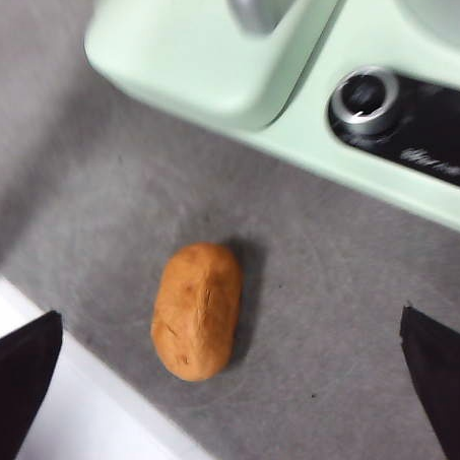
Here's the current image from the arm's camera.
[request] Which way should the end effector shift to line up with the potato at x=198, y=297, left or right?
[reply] Left.
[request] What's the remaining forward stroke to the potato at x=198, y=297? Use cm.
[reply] Approx. 15.2 centimeters.
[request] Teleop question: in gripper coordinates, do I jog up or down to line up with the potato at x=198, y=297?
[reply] Down.
